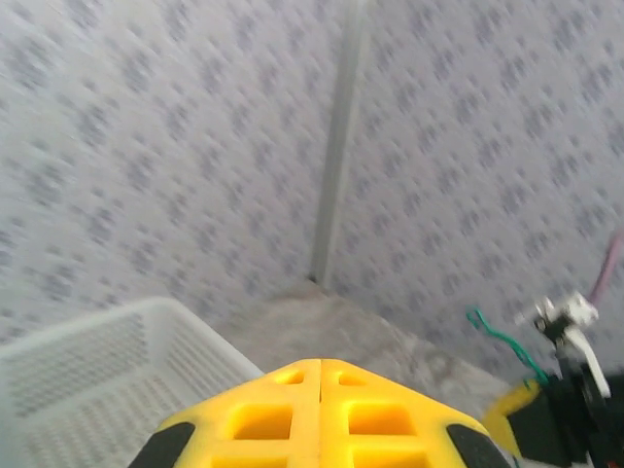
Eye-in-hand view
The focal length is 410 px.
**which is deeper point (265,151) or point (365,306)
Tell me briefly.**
Farther: point (365,306)

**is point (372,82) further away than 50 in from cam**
Nope

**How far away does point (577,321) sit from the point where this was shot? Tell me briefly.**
Estimated at 11.8 in.

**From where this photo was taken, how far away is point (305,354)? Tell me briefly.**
Roughly 27.2 in.

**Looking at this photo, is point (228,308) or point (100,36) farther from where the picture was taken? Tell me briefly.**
The more distant is point (228,308).

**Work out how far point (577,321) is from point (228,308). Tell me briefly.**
approx 24.0 in

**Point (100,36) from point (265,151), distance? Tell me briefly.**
approx 12.6 in

